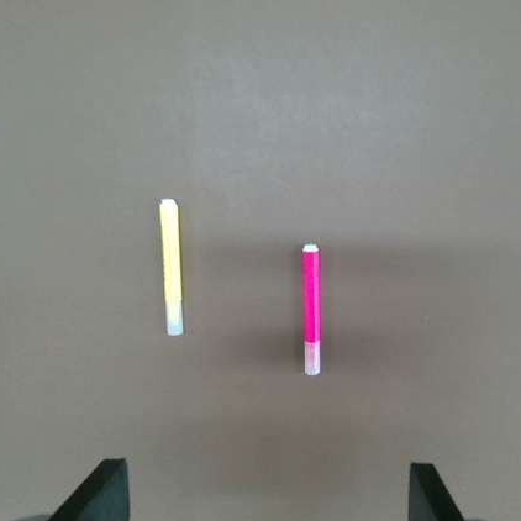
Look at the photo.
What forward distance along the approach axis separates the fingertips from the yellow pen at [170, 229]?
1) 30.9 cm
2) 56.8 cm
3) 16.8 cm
1)
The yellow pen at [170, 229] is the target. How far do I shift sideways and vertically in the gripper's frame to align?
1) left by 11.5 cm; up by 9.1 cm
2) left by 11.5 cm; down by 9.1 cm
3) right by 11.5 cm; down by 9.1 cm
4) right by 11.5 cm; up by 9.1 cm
1)
